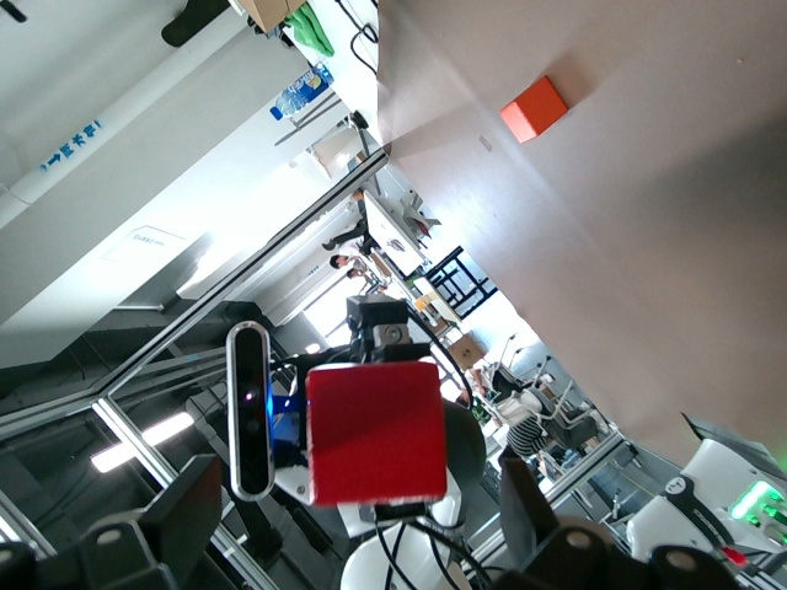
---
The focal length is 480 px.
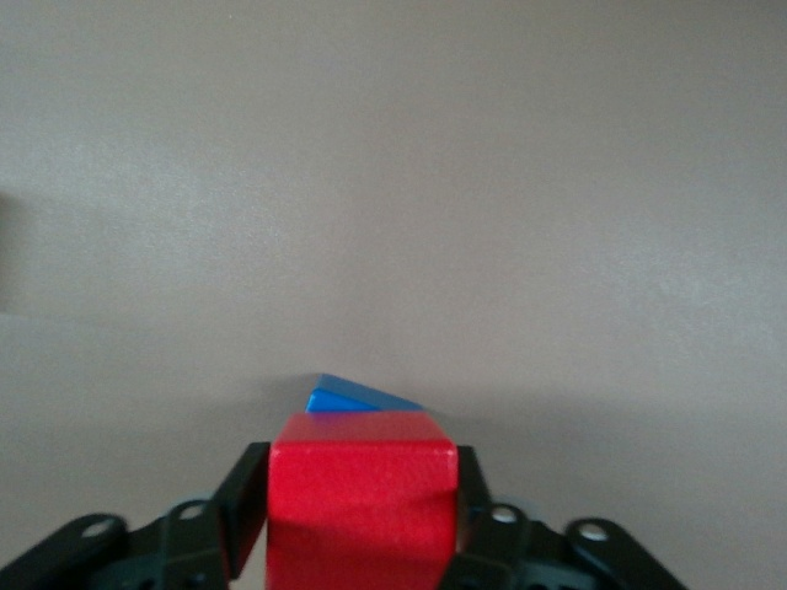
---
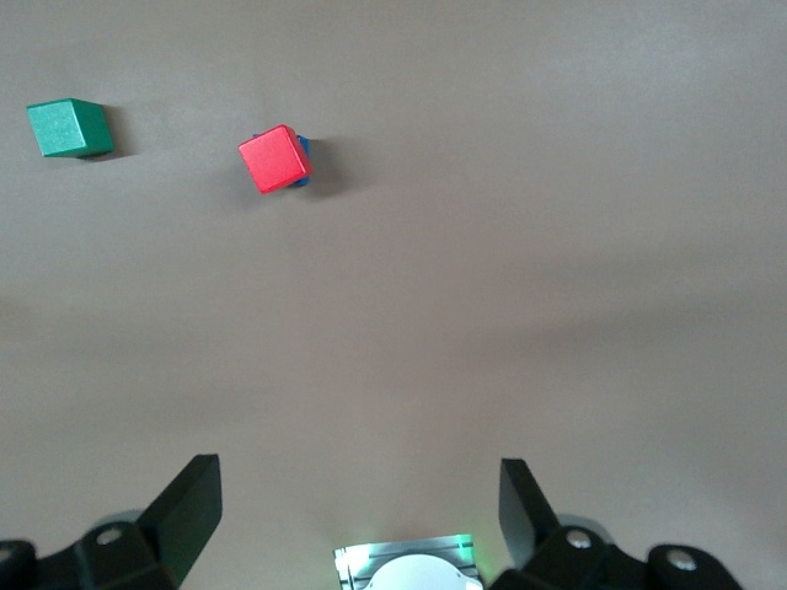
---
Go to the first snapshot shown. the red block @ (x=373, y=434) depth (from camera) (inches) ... 8
